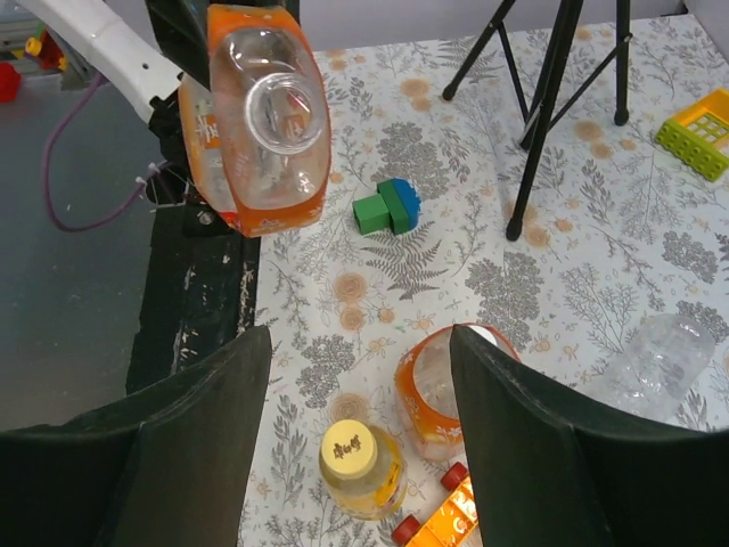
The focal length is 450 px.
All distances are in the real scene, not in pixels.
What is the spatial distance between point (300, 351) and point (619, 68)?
515 mm

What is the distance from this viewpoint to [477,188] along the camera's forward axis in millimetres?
596

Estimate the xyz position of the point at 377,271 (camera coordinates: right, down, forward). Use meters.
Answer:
(0.015, -0.008, 0.546)

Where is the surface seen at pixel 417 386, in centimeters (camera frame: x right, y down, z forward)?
(3.8, 7.8, 32.3)

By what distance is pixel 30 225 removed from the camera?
2.068ft

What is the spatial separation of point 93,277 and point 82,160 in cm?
22.7

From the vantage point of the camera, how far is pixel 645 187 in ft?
1.886

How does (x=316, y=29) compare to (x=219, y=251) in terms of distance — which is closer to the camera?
(x=219, y=251)

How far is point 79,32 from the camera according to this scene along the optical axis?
468mm

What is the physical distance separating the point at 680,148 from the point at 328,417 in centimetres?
56.6

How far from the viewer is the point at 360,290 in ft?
1.757

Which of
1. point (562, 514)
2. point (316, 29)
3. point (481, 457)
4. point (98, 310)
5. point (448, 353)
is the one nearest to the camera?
point (562, 514)

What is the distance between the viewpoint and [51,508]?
51 mm

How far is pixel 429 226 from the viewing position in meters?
0.572

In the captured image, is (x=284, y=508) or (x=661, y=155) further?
(x=661, y=155)

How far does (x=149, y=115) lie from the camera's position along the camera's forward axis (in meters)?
0.509

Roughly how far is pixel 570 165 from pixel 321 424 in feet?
1.524
